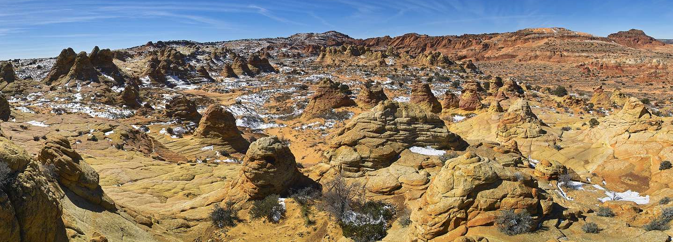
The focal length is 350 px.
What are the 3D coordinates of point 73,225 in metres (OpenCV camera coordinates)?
(-6.47, 2.58, 7.98)

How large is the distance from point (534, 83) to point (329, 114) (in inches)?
2058

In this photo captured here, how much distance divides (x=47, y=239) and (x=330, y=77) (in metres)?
65.8

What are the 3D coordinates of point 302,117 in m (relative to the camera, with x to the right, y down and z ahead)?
(-4.21, -0.36, 41.35)

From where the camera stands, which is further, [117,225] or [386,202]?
[386,202]

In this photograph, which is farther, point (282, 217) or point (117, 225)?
point (282, 217)

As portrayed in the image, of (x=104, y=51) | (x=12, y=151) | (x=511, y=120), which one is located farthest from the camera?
(x=104, y=51)

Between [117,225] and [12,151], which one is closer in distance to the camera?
[12,151]

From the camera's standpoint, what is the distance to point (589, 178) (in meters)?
19.9

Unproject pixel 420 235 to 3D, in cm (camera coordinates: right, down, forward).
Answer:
(228, 322, 1024)

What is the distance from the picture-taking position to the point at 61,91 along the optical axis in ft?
133

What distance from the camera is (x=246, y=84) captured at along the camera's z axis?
68819 millimetres

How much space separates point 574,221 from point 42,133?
30.9m

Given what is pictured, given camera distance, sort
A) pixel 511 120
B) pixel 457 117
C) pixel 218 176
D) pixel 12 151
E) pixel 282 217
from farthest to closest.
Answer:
1. pixel 457 117
2. pixel 511 120
3. pixel 218 176
4. pixel 282 217
5. pixel 12 151

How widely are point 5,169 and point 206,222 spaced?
319 inches

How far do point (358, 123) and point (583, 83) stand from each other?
73100mm

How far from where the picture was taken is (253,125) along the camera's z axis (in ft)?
128

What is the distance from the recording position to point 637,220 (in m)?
11.7

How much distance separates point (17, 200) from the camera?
20.1 ft

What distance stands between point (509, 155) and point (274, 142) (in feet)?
40.2

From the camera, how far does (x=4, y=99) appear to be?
85.8ft

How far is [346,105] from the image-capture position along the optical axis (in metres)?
43.4

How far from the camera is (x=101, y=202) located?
35.2 ft
